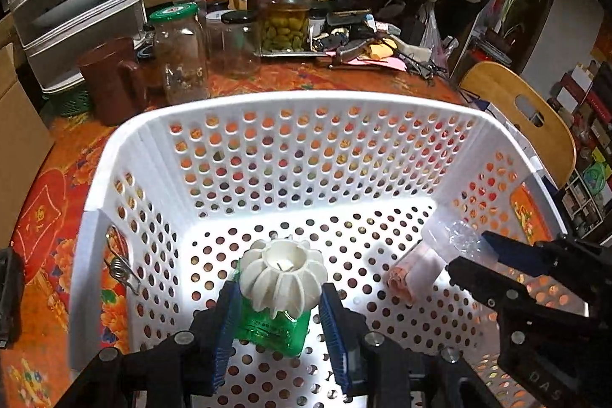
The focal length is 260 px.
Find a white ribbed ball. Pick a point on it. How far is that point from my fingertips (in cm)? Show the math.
Where the fingertips would meet: at (278, 289), depth ≈ 13.1 cm
White ribbed ball: at (284, 279), depth ≈ 10.6 cm
Ahead = object depth - fingertip depth = 10.6 - 13.1 = -2.5 cm
Right of the fingertips ≈ 0.2 cm
Down from the fingertips ≈ -1.1 cm
Total distance = √(ahead² + right² + down²) = √((-2.5)² + 0.2² + (-1.1)²) = 2.7 cm
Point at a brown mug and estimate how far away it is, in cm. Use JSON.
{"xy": [111, 80], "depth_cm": 24.8}
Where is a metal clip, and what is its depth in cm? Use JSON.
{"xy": [119, 270], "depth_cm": 11.1}
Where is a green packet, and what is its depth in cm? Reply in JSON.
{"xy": [273, 331], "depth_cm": 16.1}
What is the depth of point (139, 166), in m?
0.14
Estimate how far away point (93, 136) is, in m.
0.30
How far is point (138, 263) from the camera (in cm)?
13.3
